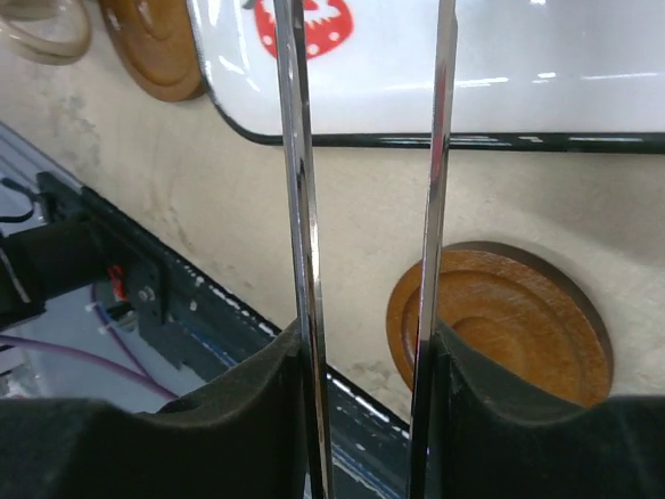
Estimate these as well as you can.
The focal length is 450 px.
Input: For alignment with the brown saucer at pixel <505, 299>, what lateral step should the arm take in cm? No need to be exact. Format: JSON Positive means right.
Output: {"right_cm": 6}
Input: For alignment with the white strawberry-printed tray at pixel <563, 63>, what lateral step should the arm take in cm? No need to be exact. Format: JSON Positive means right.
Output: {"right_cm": 7}
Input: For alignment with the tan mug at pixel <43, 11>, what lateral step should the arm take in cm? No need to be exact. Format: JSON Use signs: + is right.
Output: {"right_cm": -19}
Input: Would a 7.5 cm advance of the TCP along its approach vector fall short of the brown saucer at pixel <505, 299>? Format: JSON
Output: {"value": false}
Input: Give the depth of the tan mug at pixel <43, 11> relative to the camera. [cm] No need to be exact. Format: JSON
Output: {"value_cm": 25}
